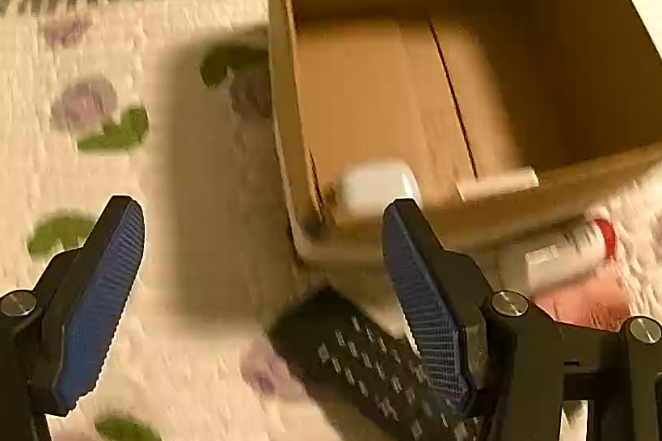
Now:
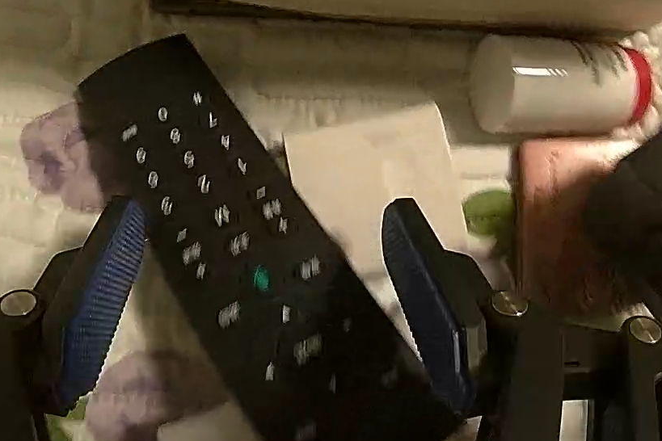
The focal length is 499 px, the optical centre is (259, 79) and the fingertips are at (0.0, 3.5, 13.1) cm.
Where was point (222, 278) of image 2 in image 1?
[407, 416]
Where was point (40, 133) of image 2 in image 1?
[251, 362]
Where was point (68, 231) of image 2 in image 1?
[289, 416]
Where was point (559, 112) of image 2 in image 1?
[557, 279]
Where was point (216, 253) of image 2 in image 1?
[399, 405]
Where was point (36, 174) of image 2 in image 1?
[256, 388]
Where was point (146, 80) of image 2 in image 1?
[318, 319]
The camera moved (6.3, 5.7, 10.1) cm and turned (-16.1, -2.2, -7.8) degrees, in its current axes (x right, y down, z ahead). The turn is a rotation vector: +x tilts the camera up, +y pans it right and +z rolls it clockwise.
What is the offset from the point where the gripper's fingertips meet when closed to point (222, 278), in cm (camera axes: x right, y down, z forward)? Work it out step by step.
Same point in image 1: (407, 416)
Lens distortion: too large to triangulate
Estimated depth ≈ 11.5 cm
Right of the camera ≈ -0.9 cm
Down from the camera ≈ 4.9 cm
From the fingertips = (right, down, depth) - fingertips = (-0.9, 4.9, 11.5) - (0.0, 3.5, 13.1) = (-0.9, 1.4, -1.6) cm
Between the fingers? yes
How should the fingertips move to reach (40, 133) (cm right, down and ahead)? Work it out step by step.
Same point in image 1: (251, 362)
Lens distortion: significant, but it mostly cancels in the depth
Corrected for the turn = (251, 362) rotated by (16.1, 2.2, 7.8) degrees = (245, 197)
Parallax in x = 245 - 40 = 205 px
Pixels from centre = 245 - 259 = -14 px
Depth = (focal length * move right - pixels from centre * move ahead) / parallax = (499 * 6.3 - (-14) * 10.1) / 205 = (3143.7 - (-141.4)) / 205 = 3285.1 / 205 = 16.0 cm
Right of the camera ≈ -7.5 cm
Down from the camera ≈ 1.9 cm
From the fingertips = (right, down, depth) - fingertips = (-7.5, 1.9, 16.0) - (0.0, 3.5, 13.1) = (-7.5, -1.6, 2.9) cm
Between the fingers? no
